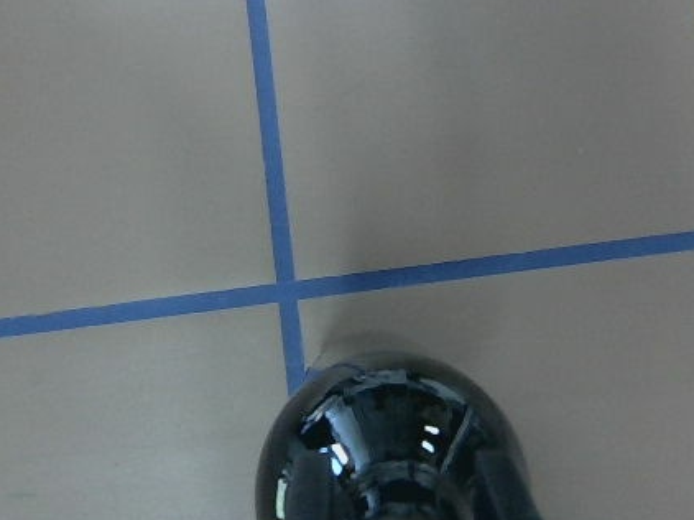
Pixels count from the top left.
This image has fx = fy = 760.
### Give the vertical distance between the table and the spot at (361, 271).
0 mm

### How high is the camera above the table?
396 mm

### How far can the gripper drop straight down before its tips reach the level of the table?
231 mm

